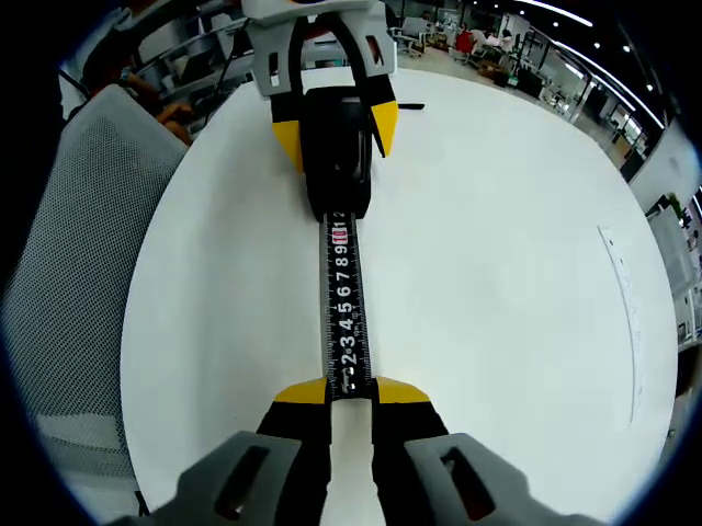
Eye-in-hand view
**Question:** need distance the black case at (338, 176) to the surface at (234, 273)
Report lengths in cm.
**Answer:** 10.1

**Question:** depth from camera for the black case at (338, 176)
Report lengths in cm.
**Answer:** 13.8

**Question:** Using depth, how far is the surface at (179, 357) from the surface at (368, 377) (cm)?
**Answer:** 13.7

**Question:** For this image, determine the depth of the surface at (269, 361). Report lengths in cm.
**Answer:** 13.0

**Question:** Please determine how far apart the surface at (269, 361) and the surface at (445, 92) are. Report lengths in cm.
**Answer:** 47.6

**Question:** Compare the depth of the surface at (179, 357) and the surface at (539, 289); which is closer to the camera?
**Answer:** surface at (179, 357)

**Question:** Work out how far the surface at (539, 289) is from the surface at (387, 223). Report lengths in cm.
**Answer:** 14.3

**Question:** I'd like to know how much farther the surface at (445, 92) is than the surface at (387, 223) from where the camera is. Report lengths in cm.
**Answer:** 13.4

